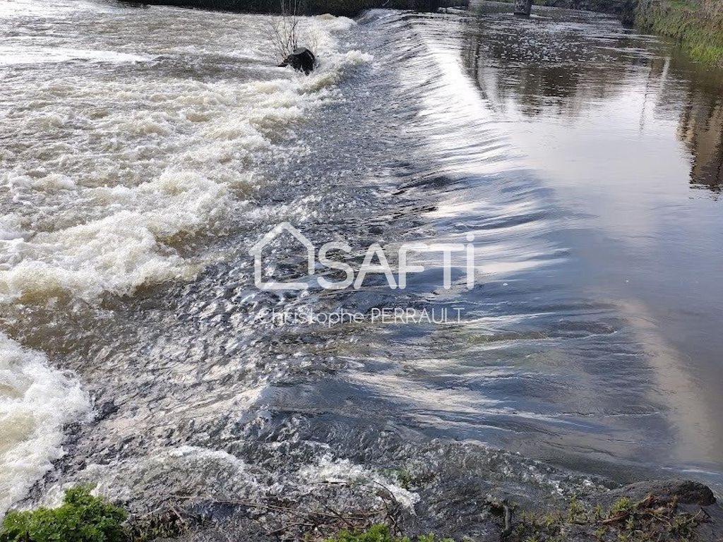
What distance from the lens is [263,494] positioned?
2.88 meters

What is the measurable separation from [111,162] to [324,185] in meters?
2.92

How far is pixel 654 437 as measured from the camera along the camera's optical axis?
3244mm

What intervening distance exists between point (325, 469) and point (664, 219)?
487 cm

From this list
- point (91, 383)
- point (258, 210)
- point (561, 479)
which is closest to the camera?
point (561, 479)

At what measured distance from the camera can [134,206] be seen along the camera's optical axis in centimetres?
678

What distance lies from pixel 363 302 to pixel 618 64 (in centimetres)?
1530

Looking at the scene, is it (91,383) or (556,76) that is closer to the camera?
(91,383)

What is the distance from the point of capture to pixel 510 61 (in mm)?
16828

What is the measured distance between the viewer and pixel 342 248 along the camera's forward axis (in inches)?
237

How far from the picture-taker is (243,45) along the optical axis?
20.0 meters

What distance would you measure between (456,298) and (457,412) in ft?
4.92

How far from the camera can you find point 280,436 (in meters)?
3.31

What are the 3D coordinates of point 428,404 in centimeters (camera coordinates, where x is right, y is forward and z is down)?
(40, 356, 81)

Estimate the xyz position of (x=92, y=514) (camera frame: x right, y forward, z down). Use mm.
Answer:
(-1165, 2539, 1055)

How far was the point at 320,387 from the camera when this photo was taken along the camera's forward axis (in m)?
3.76

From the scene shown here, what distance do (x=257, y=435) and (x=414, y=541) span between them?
1.15 m

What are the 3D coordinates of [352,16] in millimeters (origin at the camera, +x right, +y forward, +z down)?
(-492, 32719, -14190)

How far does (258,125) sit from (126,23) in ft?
50.0

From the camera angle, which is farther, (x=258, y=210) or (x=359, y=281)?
(x=258, y=210)

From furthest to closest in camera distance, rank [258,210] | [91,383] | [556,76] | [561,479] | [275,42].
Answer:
[275,42], [556,76], [258,210], [91,383], [561,479]

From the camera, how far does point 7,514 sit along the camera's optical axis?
2732 mm

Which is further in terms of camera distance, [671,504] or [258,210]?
[258,210]
